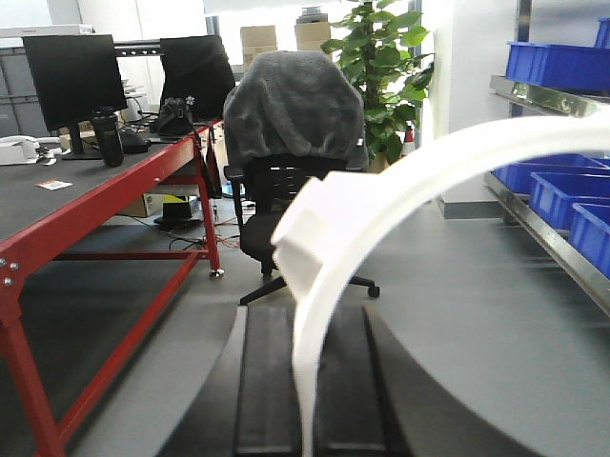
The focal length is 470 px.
| camera-to-white curved pipe at (400, 190) distance | 0.3 feet. |
| shallower of the spot at (172, 232) and the spot at (531, 286) | The spot at (531, 286). |
| closest between the spot at (72, 358) and the spot at (128, 304) | The spot at (72, 358). |
| camera-to-spot at (130, 97) distance | 8.0 feet. |
| the spot at (516, 57) distance from viewpoint | 6.9 feet. |
| the spot at (236, 171) observed depth | 6.4 feet. |
| real distance the white curved pipe at (400, 190) to the spot at (72, 358) | 6.9 feet. |
| distance the spot at (531, 286) to the spot at (236, 171) | 4.6 feet. |
